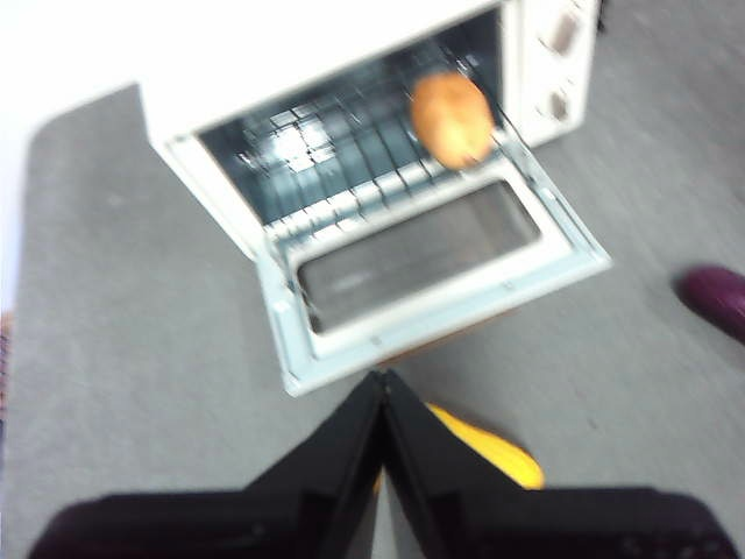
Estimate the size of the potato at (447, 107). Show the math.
True size ≈ 8.3 cm
Edge pixels: (436, 74), (467, 165)
Apparent size = √((467 − 436)² + (165 − 74)²) = 96 px
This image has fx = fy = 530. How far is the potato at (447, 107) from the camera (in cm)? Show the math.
Depth = focal length × true size / apparent size = 530 × 8.3 / 96 = 45.8 cm
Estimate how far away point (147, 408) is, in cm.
52.7
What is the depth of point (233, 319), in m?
0.553
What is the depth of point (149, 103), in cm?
40.1
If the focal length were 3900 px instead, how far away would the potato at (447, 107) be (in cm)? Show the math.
Depth = focal length × true size / apparent size = 3900 × 8.3 / 96 = 337.2 cm
